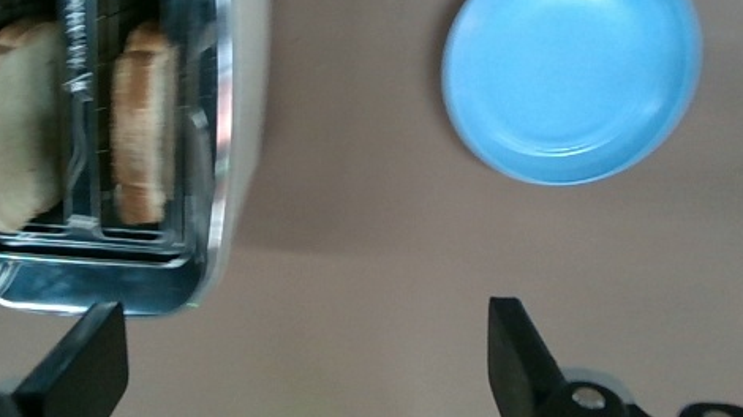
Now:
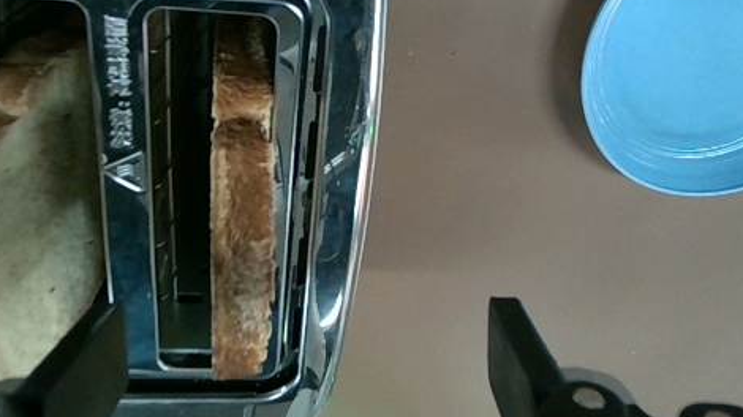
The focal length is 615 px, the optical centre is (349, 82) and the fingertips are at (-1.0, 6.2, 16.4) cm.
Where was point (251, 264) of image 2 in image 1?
[137, 123]
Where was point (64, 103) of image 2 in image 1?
[47, 51]
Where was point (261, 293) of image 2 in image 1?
[145, 145]
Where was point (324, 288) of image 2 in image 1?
[209, 202]
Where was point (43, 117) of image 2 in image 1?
[33, 55]
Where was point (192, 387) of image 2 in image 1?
[119, 256]
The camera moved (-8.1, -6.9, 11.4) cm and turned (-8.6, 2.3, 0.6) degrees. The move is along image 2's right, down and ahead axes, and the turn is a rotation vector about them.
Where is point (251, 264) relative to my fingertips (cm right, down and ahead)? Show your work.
Same point in image 1: (137, 123)
Lens distortion: small
Corrected for the turn = (137, 123) rotated by (8.6, -2.3, -0.6) degrees = (109, 33)
Shift in y = 33 − 264 = -231 px
Pixels from centre = 33 − 82 = -49 px
Depth = (focal length × move down − pixels from centre × move ahead) ÷ shift = (615 × (-6.9) − (-49) × 11.4) ÷ (-231) = (-4243.5 − (-558.6)) ÷ (-231) = -3684.9 ÷ (-231) = 16.0 cm
Right of the camera = (x − centre x) × depth ÷ focal length = (251 − 349) × 16.0 ÷ 615 = -2.5 cm
Down from the camera = (y − centre y) × depth ÷ focal length = (264 − 82) × 16.0 ÷ 615 = 4.7 cm
Offset = (right, down, depth) − fingertips = (-2.5, 4.7, 16.0) − (-1.0, 6.2, 16.4) = (-1.5, -1.5, -0.4) cm
Between the fingers? maybe
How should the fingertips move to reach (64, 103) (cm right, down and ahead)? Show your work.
Same point in image 1: (47, 51)
Lens distortion: small
Corrected for the turn = (47, 51) rotated by (8.6, -2.3, -0.6) degrees = (9, -41)
Shift in y = -41 − 103 = -144 px
Pixels from centre = -41 − 82 = -123 px
Depth = (focal length × move down − pixels from centre × move ahead) ÷ shift = (615 × (-6.9) − (-123) × 11.4) ÷ (-144) = (-4243.5 − (-1402.2)) ÷ (-144) = -2841.3 ÷ (-144) = 19.7 cm
Right of the camera = (x − centre x) × depth ÷ focal length = (64 − 349) × 19.7 ÷ 615 = -9.1 cm
Down from the camera = (y − centre y) × depth ÷ focal length = (103 − 82) × 19.7 ÷ 615 = 0.7 cm
Offset = (right, down, depth) − fingertips = (-9.1, 0.7, 19.7) − (-1.0, 6.2, 16.4) = (-8.1, -5.5, 3.3) cm
Between the fingers? no
